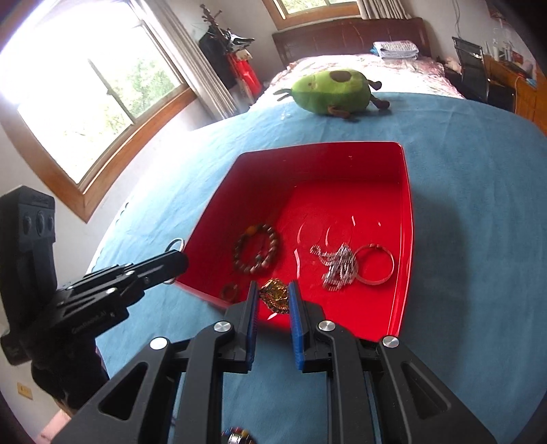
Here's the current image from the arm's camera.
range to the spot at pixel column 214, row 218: 0.291 metres
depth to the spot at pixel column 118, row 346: 0.290 metres
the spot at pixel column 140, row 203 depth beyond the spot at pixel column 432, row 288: 0.412 metres
